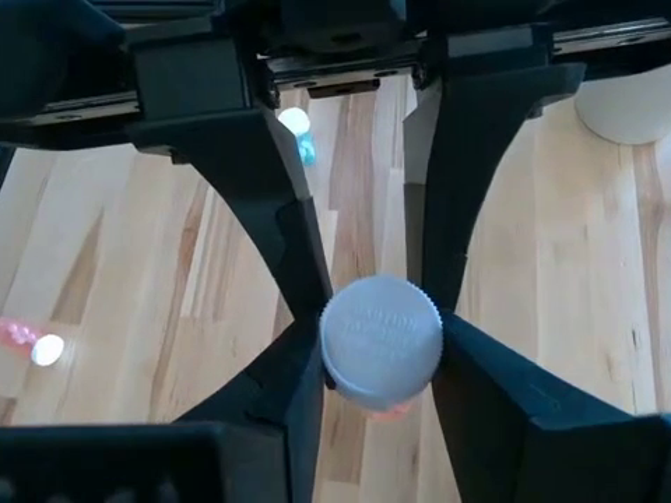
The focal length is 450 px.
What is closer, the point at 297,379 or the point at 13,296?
the point at 297,379

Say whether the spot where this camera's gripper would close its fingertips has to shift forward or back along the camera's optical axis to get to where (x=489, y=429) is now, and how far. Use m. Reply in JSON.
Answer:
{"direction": "back", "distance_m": 0.039}

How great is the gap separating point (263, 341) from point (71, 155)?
11.47 inches

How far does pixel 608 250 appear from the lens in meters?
0.389

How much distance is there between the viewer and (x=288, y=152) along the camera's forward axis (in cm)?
11.1

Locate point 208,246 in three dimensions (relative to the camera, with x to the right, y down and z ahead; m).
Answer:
(-0.119, -0.004, 0.427)

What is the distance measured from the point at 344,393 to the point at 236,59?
7.3cm

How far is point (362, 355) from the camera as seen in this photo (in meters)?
0.093

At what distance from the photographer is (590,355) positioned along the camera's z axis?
363 millimetres

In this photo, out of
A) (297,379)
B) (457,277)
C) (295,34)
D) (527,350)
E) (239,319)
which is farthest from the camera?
(239,319)

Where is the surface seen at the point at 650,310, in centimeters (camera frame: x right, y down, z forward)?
(26.0, 4.9, 36.9)

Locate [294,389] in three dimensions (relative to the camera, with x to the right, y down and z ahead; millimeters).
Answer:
(-6, 20, 67)

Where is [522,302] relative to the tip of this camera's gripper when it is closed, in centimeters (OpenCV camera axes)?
(14.7, 2.5, 27.4)

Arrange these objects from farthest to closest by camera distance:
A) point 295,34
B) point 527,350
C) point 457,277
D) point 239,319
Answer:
point 239,319
point 527,350
point 457,277
point 295,34

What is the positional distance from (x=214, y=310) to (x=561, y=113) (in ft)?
1.235

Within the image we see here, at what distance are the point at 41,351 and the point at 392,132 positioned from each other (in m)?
0.381

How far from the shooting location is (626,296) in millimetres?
375

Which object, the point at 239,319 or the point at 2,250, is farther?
the point at 2,250

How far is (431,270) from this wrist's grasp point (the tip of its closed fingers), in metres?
0.020

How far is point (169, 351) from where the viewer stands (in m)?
0.398

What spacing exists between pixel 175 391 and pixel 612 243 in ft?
1.307

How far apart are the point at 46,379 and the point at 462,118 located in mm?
436

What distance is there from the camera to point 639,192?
0.402m

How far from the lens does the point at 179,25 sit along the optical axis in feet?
0.292

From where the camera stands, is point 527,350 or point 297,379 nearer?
point 297,379

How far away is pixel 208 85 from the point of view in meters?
0.094

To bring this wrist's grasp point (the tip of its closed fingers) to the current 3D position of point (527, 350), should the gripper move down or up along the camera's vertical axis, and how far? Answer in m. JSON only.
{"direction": "down", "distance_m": 0.062}
